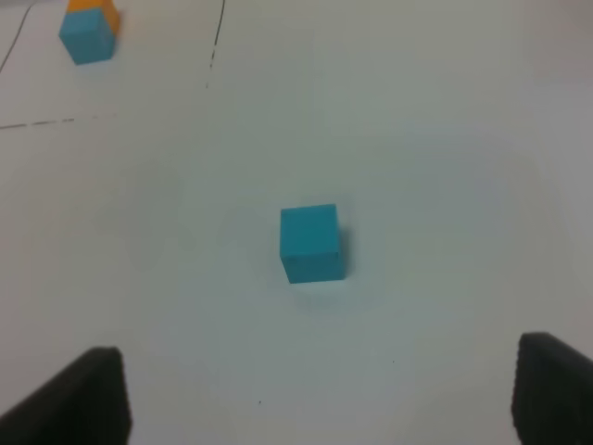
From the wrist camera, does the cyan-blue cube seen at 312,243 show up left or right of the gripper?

right

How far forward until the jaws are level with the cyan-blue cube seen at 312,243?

approximately 0.251 m

